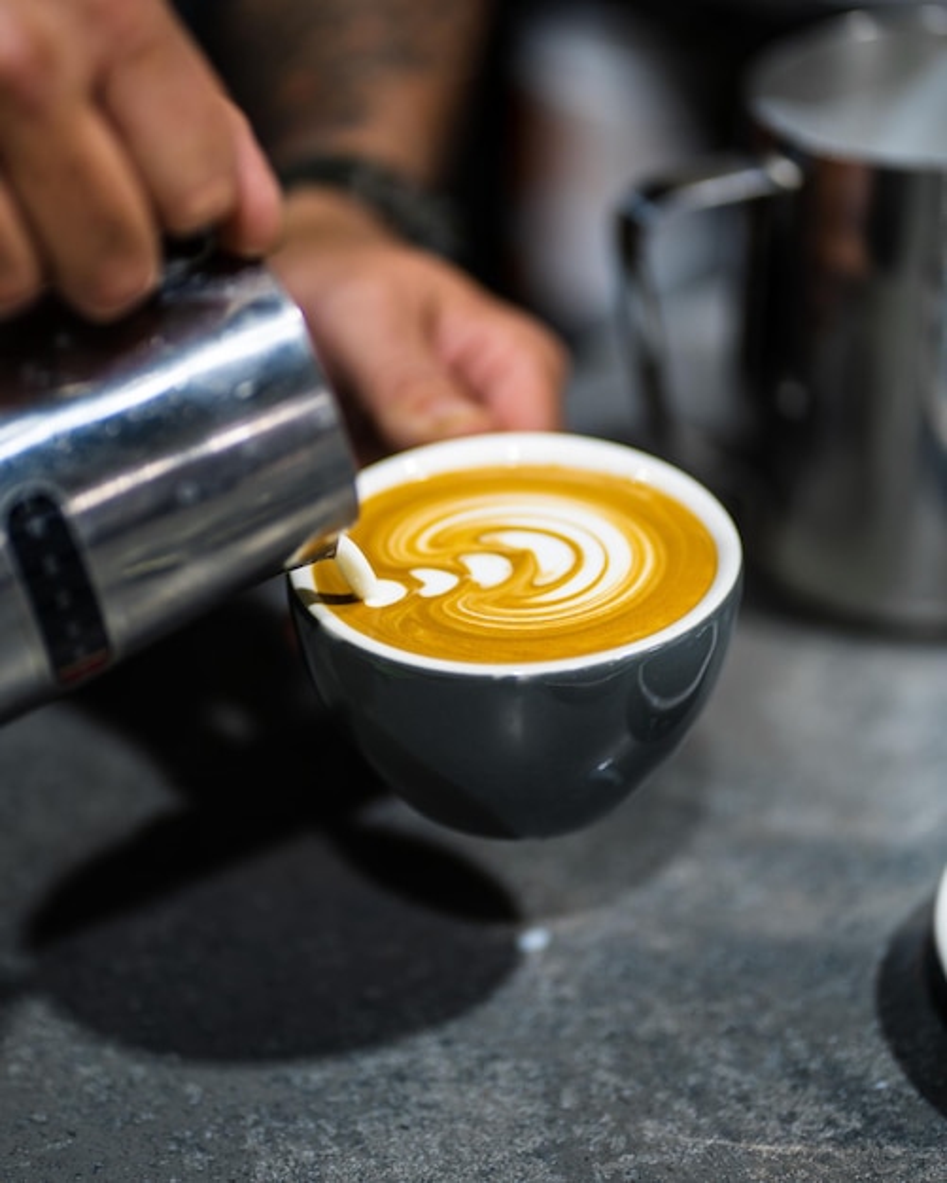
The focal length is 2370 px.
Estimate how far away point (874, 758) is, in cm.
60.4
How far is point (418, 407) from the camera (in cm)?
62.0
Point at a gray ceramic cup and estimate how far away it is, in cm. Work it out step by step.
Location: (535, 705)
Edges: (361, 747), (740, 584)
Size in the image = sqrt((740 - 361)^2 + (747 - 584)^2) = 413 px
True size: about 8.6 cm
Depth = focal length * true size / size in the image = 2370 * 8.6 / 413 = 49.4 cm
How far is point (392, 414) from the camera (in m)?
0.62
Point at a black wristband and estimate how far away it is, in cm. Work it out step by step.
Location: (382, 197)
Edges: (293, 161), (458, 235)
Size in the image = sqrt((458 - 293)^2 + (235 - 161)^2) = 181 px
True size: about 6.1 cm
Depth = focal length * true size / size in the image = 2370 * 6.1 / 181 = 79.9 cm
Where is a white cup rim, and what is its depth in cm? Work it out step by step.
Location: (566, 458)
Edges: (290, 575), (732, 522)
Size in the image = sqrt((732 - 290)^2 + (575 - 522)^2) = 445 px
True size: about 10.5 cm
Depth = focal length * true size / size in the image = 2370 * 10.5 / 445 = 55.9 cm
